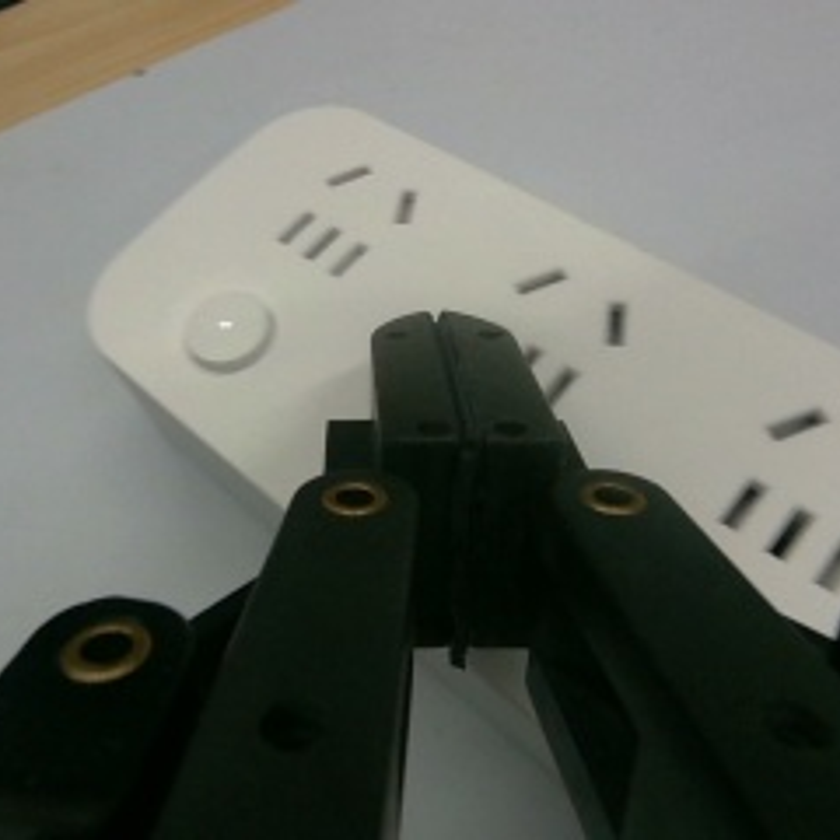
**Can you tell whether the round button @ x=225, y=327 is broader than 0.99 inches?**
no

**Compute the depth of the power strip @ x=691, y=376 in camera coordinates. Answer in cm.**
11.3 centimetres

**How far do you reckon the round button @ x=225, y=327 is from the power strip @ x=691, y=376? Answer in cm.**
7.5 centimetres

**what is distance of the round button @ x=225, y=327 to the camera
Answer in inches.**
5.1 inches

